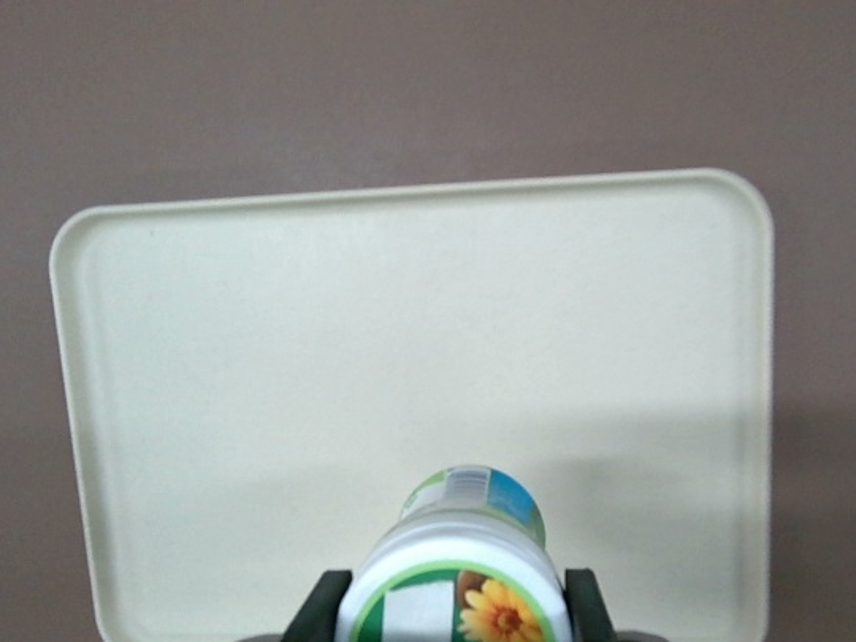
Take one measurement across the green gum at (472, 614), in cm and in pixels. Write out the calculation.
Actual size ≈ 4.9 cm
Edges: (337, 626), (566, 606)
Size in the image = √((566 − 337)² + (626 − 606)²) = 230 px
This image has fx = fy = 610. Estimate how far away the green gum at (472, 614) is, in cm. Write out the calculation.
Depth = focal length × actual size / size in the image = 610 × 4.9 / 230 = 13.0 cm
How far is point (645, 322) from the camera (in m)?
0.318
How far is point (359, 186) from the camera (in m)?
0.323
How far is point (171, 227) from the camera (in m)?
0.333
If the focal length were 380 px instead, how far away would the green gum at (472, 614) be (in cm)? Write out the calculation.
Depth = focal length × actual size / size in the image = 380 × 4.9 / 230 = 8.1 cm
